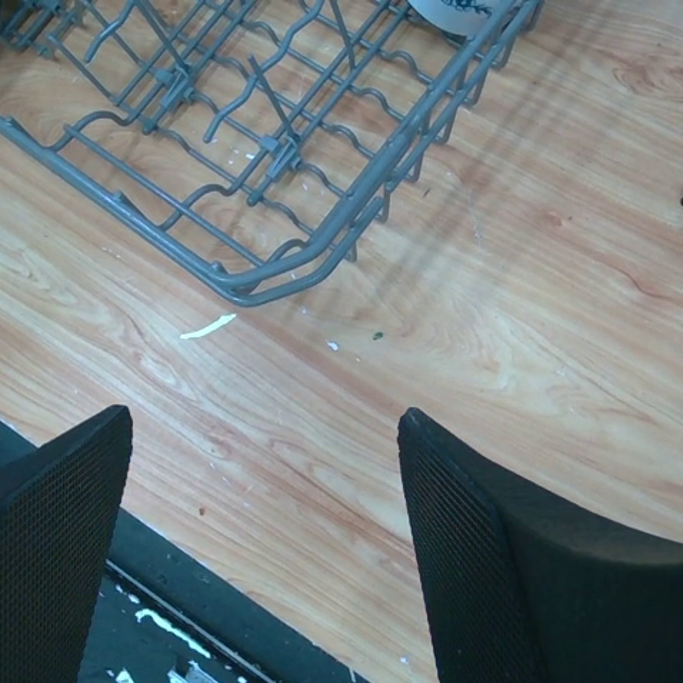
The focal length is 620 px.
Looking down the gripper's axis, how far ahead of the tips is the dish rack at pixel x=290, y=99? Use a full sentence.
In the pointing direction, the distance still to close between the jaws and the dish rack is 271 mm.

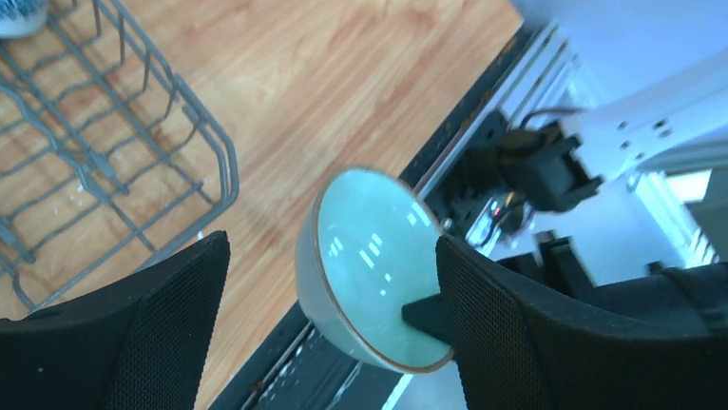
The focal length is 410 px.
Looking down the gripper's axis, how far ahead of the tips is the bowl at pixel x=365, y=260? Use a full sentence.
In the pointing direction, the distance still to close between the jaws and the bowl at pixel x=365, y=260 is 51 mm.

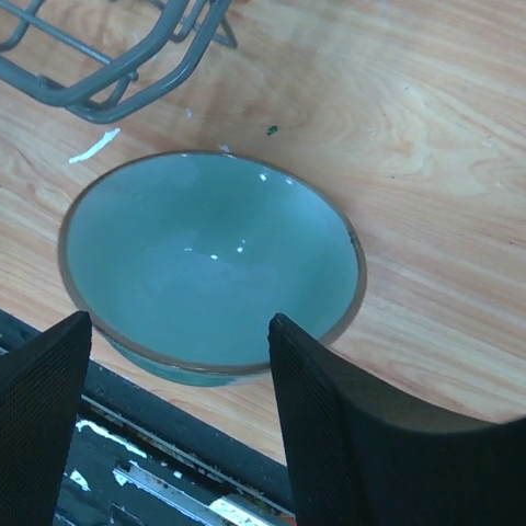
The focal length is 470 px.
Looking down the gripper's axis, how far ahead of the tips is the bowl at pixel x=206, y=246? Use a full sentence.
In the pointing direction, the distance still to close between the jaws and the bowl is 57 mm.

